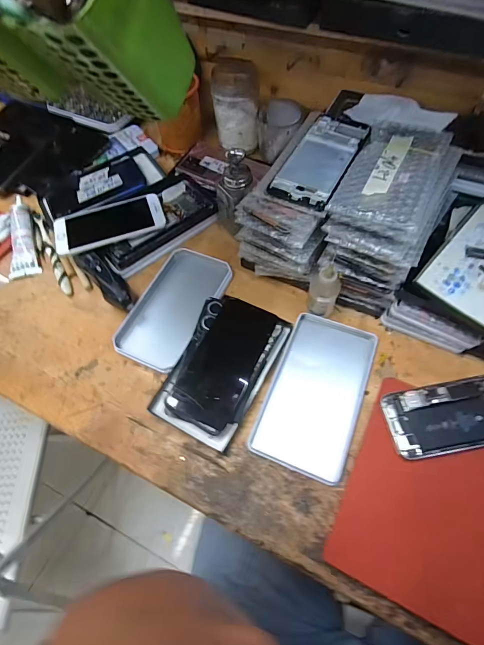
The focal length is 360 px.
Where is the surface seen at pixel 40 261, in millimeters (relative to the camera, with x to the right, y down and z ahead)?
(-299, -91, 533)

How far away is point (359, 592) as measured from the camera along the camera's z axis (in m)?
0.32

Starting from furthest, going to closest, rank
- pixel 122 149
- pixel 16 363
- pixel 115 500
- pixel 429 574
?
pixel 115 500 → pixel 122 149 → pixel 16 363 → pixel 429 574

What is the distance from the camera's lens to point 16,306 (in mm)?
505

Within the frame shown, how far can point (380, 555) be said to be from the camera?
0.39 metres

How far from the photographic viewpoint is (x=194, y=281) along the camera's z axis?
513 mm

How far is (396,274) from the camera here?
0.39m

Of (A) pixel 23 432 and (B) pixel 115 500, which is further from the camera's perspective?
(B) pixel 115 500

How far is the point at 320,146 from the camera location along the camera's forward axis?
42.9 centimetres

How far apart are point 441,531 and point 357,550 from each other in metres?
0.09

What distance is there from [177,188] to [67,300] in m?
0.23

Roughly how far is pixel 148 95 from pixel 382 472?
435 mm

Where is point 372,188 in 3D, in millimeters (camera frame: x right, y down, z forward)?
(135, -138, 372)

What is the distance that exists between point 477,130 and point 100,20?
0.42 m

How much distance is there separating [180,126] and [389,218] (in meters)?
0.42

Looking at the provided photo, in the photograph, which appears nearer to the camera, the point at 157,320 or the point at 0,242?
the point at 157,320

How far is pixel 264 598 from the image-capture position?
0.48 m

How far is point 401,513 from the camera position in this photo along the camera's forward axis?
39.7 cm

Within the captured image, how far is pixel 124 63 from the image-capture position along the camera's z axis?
0.22 metres

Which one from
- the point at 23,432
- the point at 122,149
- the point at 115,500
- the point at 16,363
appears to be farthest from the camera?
the point at 115,500

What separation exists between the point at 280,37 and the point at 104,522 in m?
1.17

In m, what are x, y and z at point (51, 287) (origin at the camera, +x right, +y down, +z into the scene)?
(-0.272, -0.050, 0.514)

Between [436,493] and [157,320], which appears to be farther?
[157,320]
